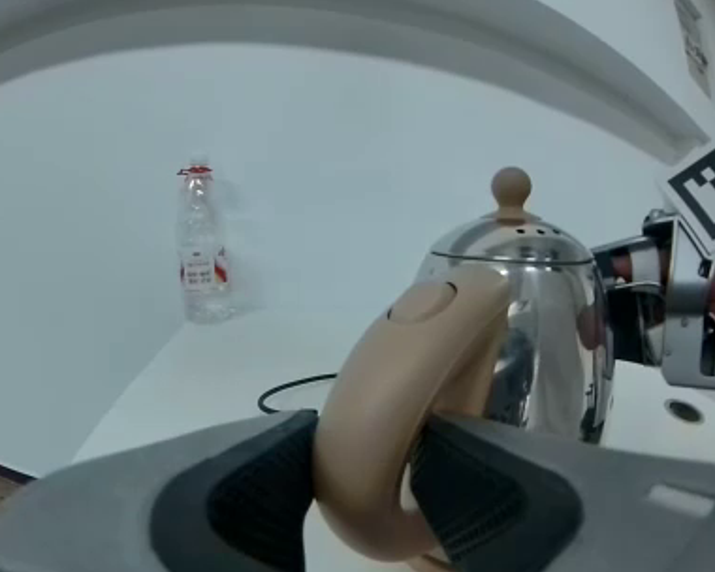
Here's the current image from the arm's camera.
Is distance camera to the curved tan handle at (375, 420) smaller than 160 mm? yes
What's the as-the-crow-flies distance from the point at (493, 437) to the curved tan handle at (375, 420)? about 34 mm
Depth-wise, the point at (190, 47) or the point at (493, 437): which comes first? the point at (493, 437)
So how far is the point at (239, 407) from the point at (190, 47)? about 673 mm
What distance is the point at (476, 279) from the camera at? about 95 mm
